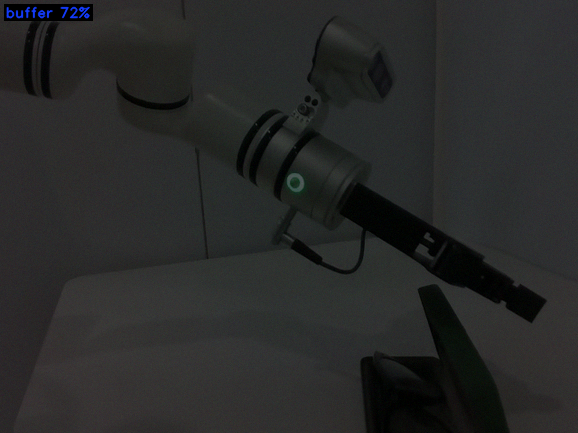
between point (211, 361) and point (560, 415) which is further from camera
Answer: Point (211, 361).
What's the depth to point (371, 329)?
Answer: 56.4 centimeters.
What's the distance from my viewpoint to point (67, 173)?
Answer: 75.4 centimeters.
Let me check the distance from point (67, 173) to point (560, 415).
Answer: 64.9 centimeters.
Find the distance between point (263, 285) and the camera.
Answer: 70.7 centimeters.
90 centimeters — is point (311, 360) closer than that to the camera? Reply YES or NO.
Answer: YES.
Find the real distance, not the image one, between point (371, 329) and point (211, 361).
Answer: 16.6 centimeters.
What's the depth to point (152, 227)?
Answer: 81.0 centimeters.
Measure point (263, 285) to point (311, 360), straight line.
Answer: 21.4 centimeters.
